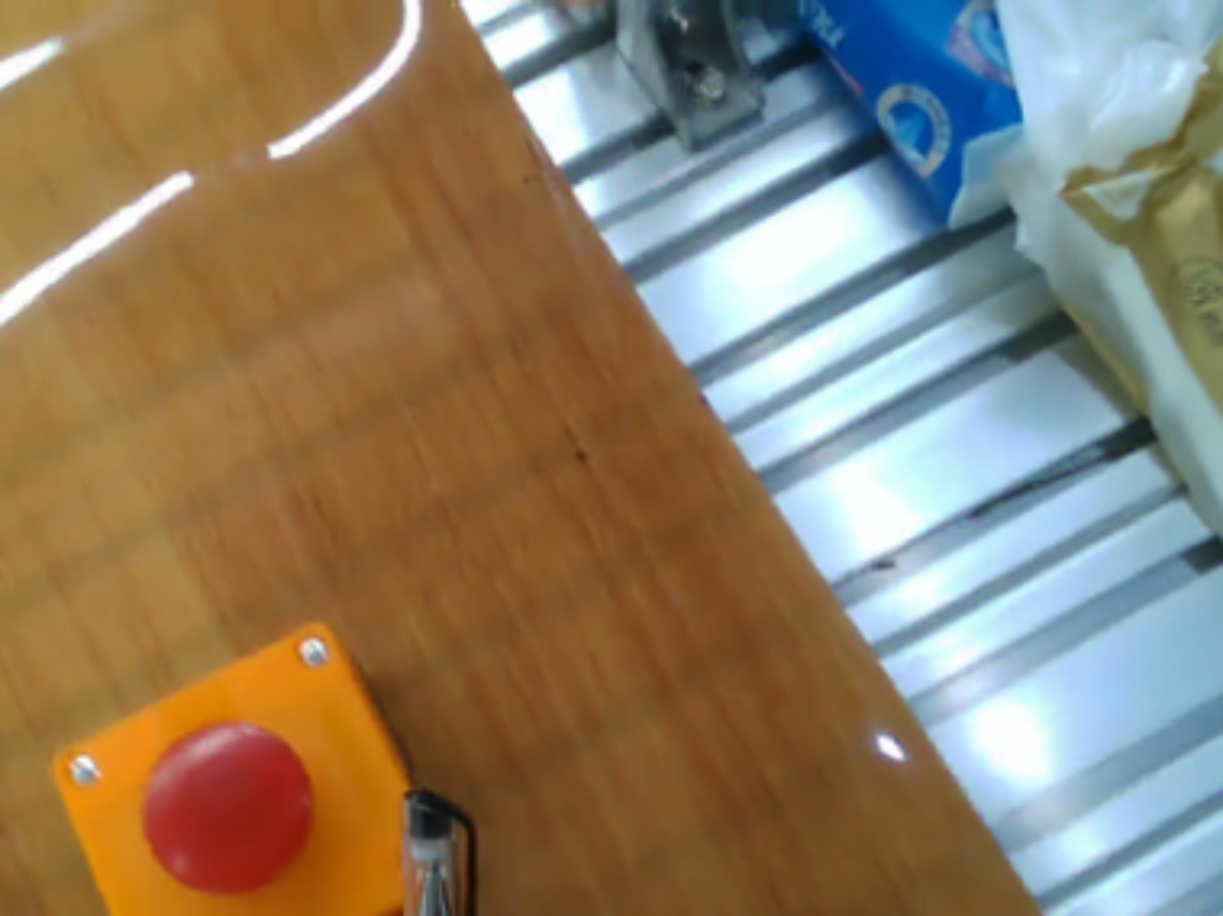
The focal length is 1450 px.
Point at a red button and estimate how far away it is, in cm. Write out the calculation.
Location: (230, 788)
Edges: (143, 807), (311, 807)
Size in the image = 311 - 143 = 168 px
True size: about 3.8 cm
Distance = focal length * true size / size in the image = 1450 * 3.8 / 168 = 32.8 cm
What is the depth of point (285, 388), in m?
0.454
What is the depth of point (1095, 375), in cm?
43.7
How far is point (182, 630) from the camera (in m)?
0.436
